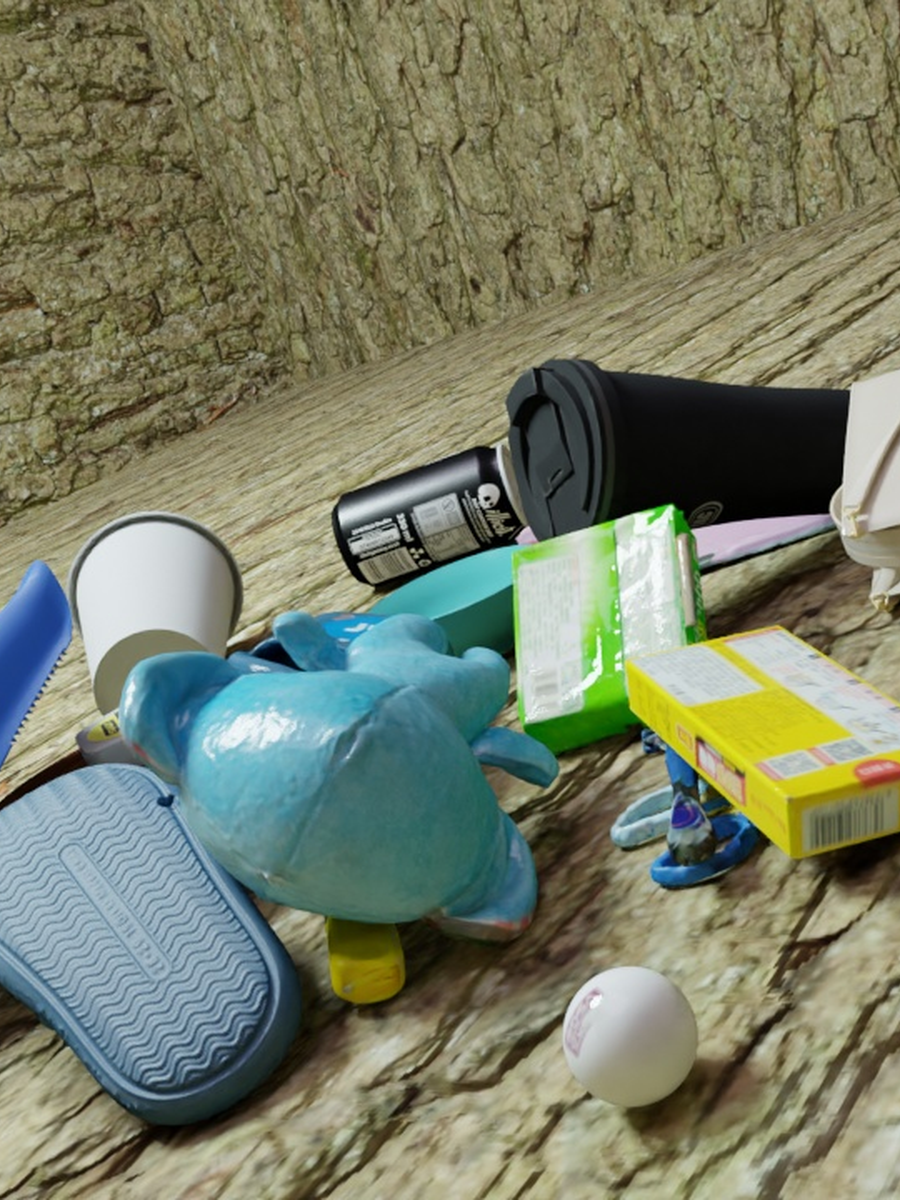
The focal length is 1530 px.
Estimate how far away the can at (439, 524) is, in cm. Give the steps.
Opposite edges: (338, 548), (512, 488)
Actual span parallel to the image plane ~ 14.6 cm
Span in the image = sqrt((512 - 338)**2 + (548 - 488)**2) = 184 px
Distance = focal length * actual span / span in the image = 1530 * 14.6 / 184 = 121.4 cm
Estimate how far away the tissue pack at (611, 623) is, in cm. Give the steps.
Opposite edges: (607, 521), (607, 737)
Actual span parallel to the image plane ~ 10.6 cm
Span in the image = 737 - 521 = 216 px
Distance = focal length * actual span / span in the image = 1530 * 10.6 / 216 = 75.1 cm
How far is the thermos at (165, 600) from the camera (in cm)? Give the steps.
Opposite edges: (78, 635), (231, 553)
Actual span parallel to the image plane ~ 12.5 cm
Span in the image = sqrt((231 - 78)**2 + (635 - 553)**2) = 174 px
Distance = focal length * actual span / span in the image = 1530 * 12.5 / 174 = 109.9 cm
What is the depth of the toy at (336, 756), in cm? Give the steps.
Opposite edges: (139, 756), (554, 756)
Actual span parallel to the image plane ~ 17.2 cm
Span in the image = 554 - 139 = 415 px
Distance = focal length * actual span / span in the image = 1530 * 17.2 / 415 = 63.4 cm
